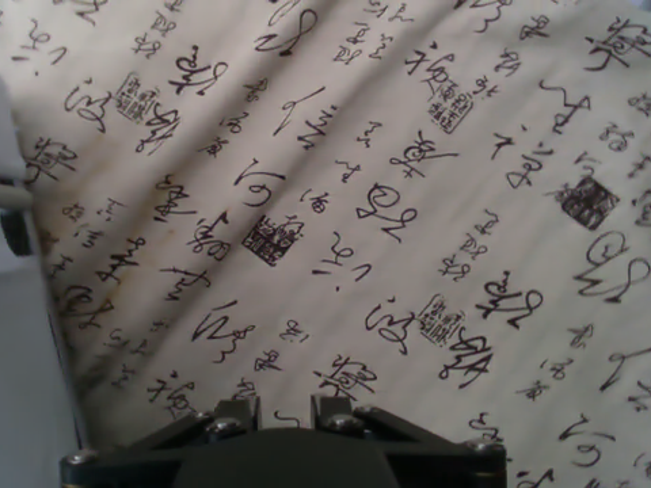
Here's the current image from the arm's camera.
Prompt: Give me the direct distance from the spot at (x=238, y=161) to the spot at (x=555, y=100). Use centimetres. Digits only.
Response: 23.7

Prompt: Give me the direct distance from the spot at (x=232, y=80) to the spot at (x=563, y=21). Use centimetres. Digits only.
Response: 24.3

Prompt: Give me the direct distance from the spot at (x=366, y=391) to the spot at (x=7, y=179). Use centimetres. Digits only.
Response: 29.8

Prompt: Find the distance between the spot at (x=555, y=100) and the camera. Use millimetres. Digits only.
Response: 457

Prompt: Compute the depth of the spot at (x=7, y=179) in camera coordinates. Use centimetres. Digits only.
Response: 41.3

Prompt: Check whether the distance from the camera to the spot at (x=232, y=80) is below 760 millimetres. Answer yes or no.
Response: Yes

